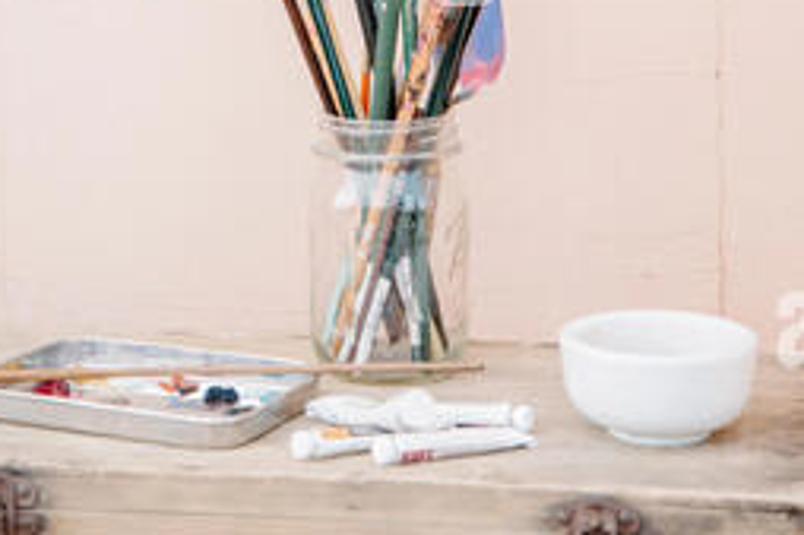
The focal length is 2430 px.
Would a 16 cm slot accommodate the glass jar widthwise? yes
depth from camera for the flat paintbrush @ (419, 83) Roughly 129 cm.
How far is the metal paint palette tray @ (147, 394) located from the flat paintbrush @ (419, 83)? About 22 cm.
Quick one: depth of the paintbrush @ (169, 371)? Depth: 127 cm.
